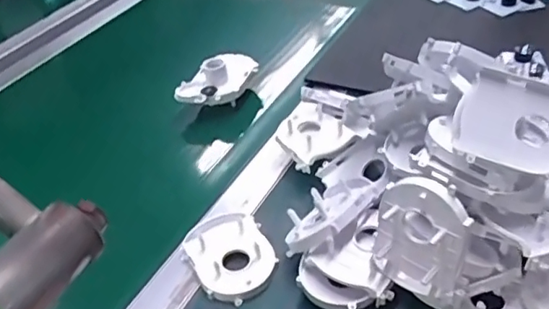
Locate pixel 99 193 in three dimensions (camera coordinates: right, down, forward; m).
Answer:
(-0.336, 0.074, 1.073)

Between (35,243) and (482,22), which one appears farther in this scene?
(482,22)

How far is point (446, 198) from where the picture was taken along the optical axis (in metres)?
0.363

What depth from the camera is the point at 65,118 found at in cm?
102.4

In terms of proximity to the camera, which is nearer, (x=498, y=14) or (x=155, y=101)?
(x=498, y=14)

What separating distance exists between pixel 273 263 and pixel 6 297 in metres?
0.292

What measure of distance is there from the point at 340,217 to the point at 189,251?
0.446ft

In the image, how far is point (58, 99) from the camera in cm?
100.9

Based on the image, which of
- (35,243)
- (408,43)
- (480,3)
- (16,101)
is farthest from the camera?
(16,101)

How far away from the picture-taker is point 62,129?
102.9 cm

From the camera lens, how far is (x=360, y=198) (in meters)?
0.443

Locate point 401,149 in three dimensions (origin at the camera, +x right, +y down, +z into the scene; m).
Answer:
(0.107, -0.005, 0.472)

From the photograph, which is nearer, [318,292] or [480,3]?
[318,292]

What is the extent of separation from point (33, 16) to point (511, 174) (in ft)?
3.091

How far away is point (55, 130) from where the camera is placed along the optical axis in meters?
1.026

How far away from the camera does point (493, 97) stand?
0.392 m

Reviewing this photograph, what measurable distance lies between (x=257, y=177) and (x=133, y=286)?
0.614m

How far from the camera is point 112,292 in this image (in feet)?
3.487

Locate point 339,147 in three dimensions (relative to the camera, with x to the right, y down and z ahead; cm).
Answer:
(6.1, -0.6, 52.5)

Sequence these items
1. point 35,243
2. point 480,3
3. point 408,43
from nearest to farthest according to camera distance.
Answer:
point 35,243 → point 480,3 → point 408,43

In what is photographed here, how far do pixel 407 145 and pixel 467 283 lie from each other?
0.136m

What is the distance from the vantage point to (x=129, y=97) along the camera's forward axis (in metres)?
1.017
